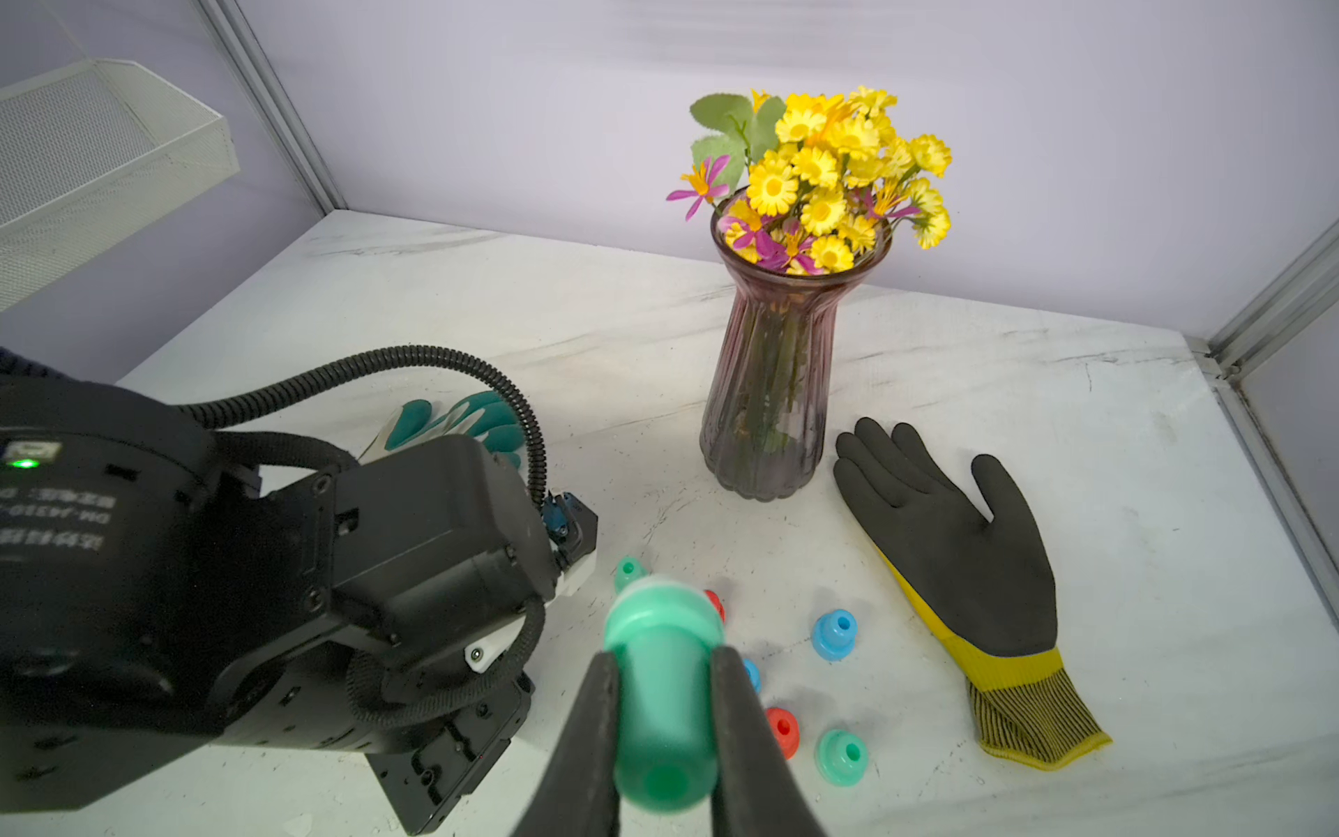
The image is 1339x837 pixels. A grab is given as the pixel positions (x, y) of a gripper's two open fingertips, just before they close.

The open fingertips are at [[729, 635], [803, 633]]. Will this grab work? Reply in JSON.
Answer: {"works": false, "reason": "misses"}

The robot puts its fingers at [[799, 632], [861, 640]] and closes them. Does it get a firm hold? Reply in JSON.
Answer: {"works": true}

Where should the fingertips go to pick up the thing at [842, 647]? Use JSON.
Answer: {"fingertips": [[803, 613], [859, 672]]}

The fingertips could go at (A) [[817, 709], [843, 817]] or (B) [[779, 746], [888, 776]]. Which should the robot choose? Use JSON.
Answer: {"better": "A", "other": "blocked"}

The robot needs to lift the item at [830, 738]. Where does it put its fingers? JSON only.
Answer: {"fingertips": [[816, 713], [855, 812]]}

